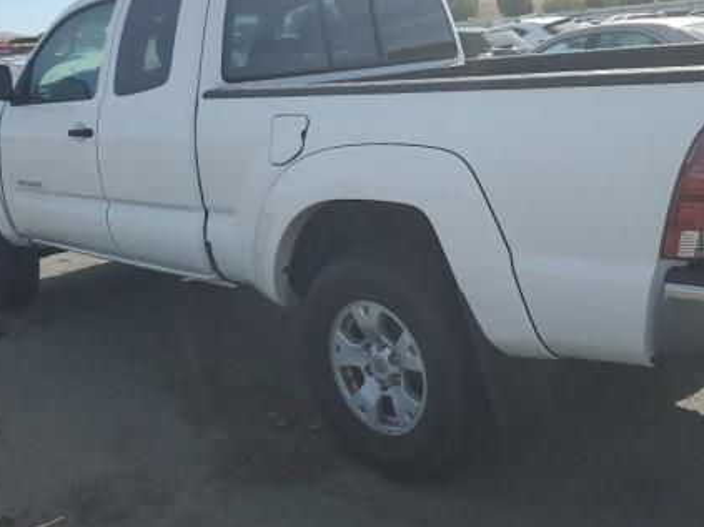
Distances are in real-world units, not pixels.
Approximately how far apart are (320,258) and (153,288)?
3.04m

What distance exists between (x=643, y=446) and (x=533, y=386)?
2.57ft

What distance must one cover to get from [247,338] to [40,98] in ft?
6.12

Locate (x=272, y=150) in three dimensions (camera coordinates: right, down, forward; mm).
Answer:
(-325, -463, 3711)

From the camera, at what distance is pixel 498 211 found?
2.93 meters

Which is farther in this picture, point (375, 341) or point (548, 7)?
point (548, 7)

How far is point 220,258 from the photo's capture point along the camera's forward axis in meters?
4.19

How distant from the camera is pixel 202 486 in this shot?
3.79 metres

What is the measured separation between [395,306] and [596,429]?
1184mm

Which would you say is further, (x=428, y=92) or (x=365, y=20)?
(x=365, y=20)

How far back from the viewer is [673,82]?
252cm

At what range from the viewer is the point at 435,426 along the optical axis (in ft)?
11.1

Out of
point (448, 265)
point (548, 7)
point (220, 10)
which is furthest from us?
point (548, 7)

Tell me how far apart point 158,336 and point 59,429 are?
1265 mm

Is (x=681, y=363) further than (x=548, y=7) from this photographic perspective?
No

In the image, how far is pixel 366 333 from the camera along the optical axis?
11.8ft

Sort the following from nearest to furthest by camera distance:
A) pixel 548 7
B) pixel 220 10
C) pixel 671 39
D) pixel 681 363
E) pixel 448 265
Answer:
pixel 681 363 < pixel 448 265 < pixel 220 10 < pixel 671 39 < pixel 548 7

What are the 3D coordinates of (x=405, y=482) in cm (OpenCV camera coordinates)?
(21, 87, 363)

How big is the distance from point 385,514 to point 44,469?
5.25ft

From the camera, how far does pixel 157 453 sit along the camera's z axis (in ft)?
13.6

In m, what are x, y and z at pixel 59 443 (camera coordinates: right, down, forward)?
(-1.35, 0.83, 4.33)

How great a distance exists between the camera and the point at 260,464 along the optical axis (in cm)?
392

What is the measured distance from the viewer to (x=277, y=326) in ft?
18.5
